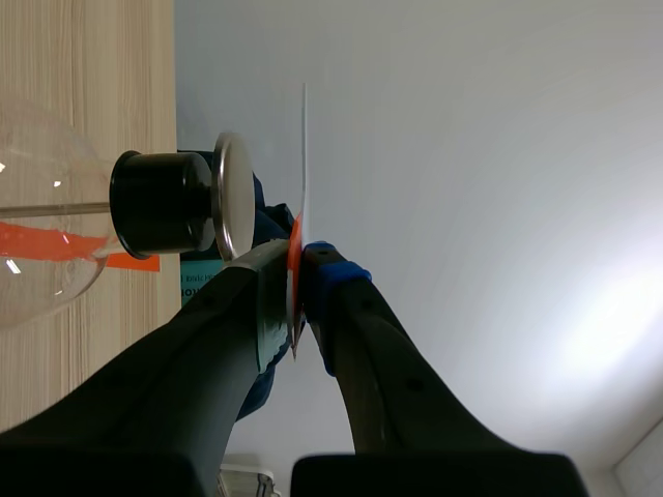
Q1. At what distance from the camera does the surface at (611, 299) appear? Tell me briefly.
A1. 1317mm from the camera.

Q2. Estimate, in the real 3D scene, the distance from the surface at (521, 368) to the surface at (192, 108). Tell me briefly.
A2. 1456mm or so.

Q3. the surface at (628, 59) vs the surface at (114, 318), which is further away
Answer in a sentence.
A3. It would be the surface at (628, 59).

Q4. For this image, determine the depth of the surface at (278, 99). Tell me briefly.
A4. Depth: 872mm.

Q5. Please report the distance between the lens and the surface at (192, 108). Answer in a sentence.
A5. It's about 864mm away.

